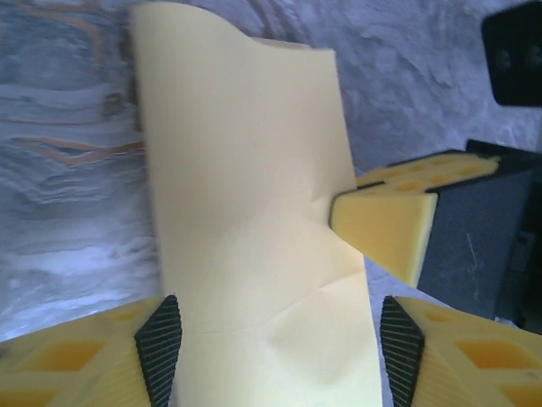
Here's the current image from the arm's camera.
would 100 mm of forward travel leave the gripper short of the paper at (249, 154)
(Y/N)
N.
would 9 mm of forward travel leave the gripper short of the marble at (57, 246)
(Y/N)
Y.
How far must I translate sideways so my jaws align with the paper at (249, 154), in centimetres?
left 1.1
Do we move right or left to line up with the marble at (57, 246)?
left
